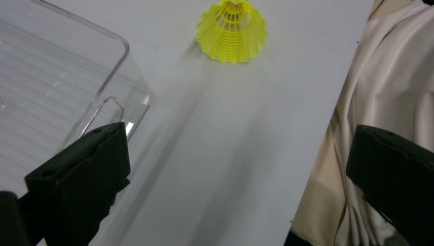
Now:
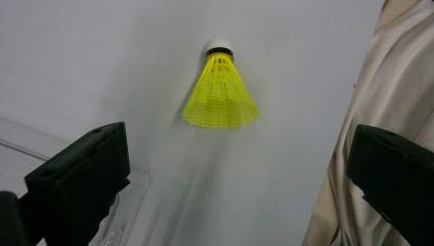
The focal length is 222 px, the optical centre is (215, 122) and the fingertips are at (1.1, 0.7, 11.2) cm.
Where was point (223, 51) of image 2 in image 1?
out of view
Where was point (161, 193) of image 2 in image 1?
[163, 115]
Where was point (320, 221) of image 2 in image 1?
[326, 195]
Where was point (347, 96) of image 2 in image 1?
[351, 49]
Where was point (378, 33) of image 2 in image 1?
[378, 17]
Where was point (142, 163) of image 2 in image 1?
[150, 85]
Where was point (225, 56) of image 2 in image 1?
out of view
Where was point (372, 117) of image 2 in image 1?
[376, 81]
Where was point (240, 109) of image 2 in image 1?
[249, 44]
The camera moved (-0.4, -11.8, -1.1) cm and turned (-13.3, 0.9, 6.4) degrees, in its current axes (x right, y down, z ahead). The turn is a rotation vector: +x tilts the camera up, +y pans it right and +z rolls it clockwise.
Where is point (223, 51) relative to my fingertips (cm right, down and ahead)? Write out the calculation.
Match in image 1: out of view, so can't triangulate
Estimated depth ≈ 19.6 cm
Right of the camera = (x - centre x) * depth / focal length = (223 - 215) * 19.6 / 222 = 0.7 cm
Down from the camera = (y - centre y) * depth / focal length = (51 - 122) * 19.6 / 222 = -6.3 cm
From the fingertips = (right, down, depth) - fingertips = (0.7, -6.3, 19.6) - (1.1, 0.7, 11.2) = (-0.4, -7.0, 8.4) cm
Between the fingers? no
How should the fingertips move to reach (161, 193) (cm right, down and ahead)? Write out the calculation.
Match in image 1: (163, 115)
Lens distortion: small
Corrected for the turn = (163, 115) rotated by (13.3, -0.9, -6.4) degrees = (154, 68)
Disparity in y = 68 - 193 = -125 px
Pixels from centre = 68 - 122 = -54 px
Depth = (focal length * move down - pixels from centre * move ahead) / disparity = (222 * (-11.8) - (-54) * (-1.1)) / (-125) = (-2619.6 - 59.4) / (-125) = -2679 / (-125) = 21.4 cm
Right of the camera = (x - centre x) * depth / focal length = (161 - 215) * 21.4 / 222 = -5.2 cm
Down from the camera = (y - centre y) * depth / focal length = (193 - 122) * 21.4 / 222 = 6.8 cm
From the fingertips = (right, down, depth) - fingertips = (-5.2, 6.8, 21.4) - (1.1, 0.7, 11.2) = (-6.3, 6.1, 10.2) cm
Between the fingers? no
